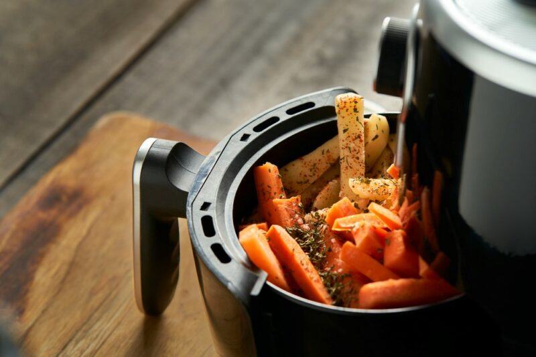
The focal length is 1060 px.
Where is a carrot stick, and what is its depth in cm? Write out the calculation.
Pixel: (405, 293)
Opposite edges: (359, 297), (455, 289)
Apparent span = √((455 − 359)² + (297 − 289)²) = 96 px
Physical span ≈ 6.1 cm
Depth = focal length × physical span / apparent span = 1060 × 6.1 / 96 = 67.4 cm
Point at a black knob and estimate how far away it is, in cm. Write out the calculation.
Pixel: (392, 57)
Opposite edges: (387, 93), (396, 17)
Apparent span = √((396 − 387)² + (93 − 17)²) = 77 px
Physical span ≈ 4.7 cm
Depth = focal length × physical span / apparent span = 1060 × 4.7 / 77 = 64.7 cm
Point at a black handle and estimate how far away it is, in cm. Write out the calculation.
Pixel: (160, 218)
Opposite edges: (151, 314), (167, 140)
Apparent span = √((167 − 151)² + (314 − 140)²) = 175 px
Physical span ≈ 13.0 cm
Depth = focal length × physical span / apparent span = 1060 × 13.0 / 175 = 78.7 cm
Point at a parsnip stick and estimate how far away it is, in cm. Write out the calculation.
Pixel: (350, 140)
Opposite edges: (350, 93), (352, 200)
Apparent span = √((352 − 350)² + (200 − 93)²) = 107 px
Physical span ≈ 7.7 cm
Depth = focal length × physical span / apparent span = 1060 × 7.7 / 107 = 76.3 cm
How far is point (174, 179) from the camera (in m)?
0.770
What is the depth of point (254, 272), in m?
0.684
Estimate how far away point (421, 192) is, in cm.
66.5
